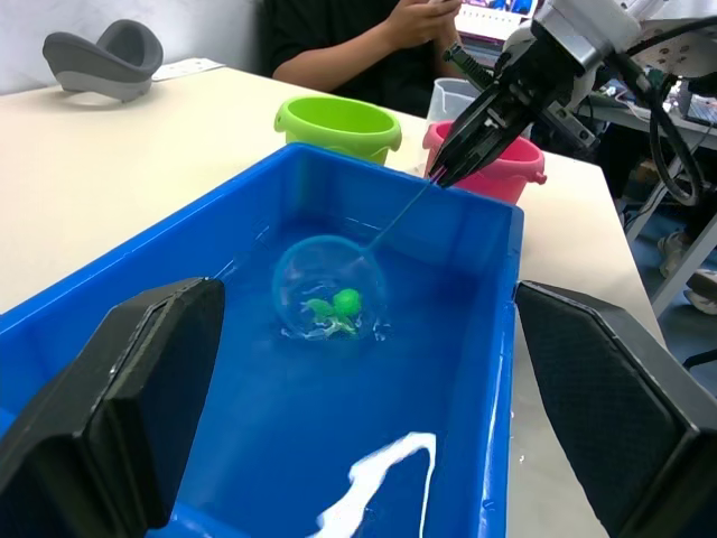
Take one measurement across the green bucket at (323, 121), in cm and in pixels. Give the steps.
Actual size ≈ 11.4 cm
Edges: (279, 112), (401, 139)
Size in pixels = sqrt((401 - 279)^2 + (139 - 112)^2) = 125 px
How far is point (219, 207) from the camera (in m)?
0.286
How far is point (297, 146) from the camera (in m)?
0.369
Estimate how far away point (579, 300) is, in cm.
7.7
